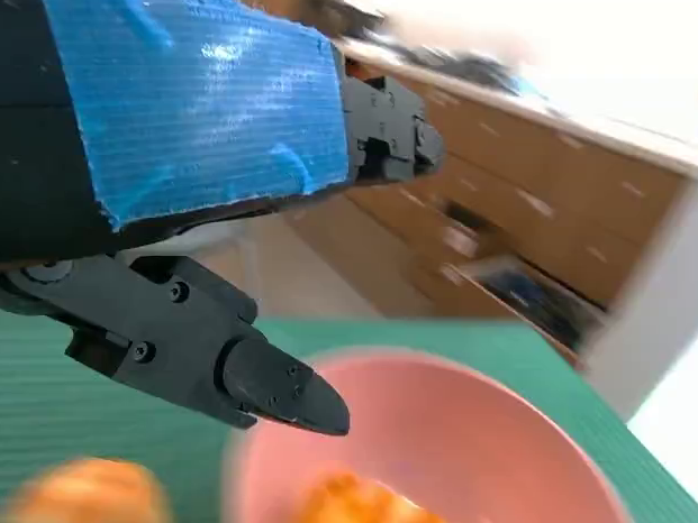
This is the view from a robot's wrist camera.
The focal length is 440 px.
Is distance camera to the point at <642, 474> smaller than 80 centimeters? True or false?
True
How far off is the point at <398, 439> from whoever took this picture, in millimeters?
306 millimeters
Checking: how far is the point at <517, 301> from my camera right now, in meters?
1.600 meters
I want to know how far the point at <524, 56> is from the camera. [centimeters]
208.4 centimeters
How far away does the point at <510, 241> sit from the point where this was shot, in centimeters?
181.4 centimeters
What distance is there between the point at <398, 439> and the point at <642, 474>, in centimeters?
24.6 centimeters
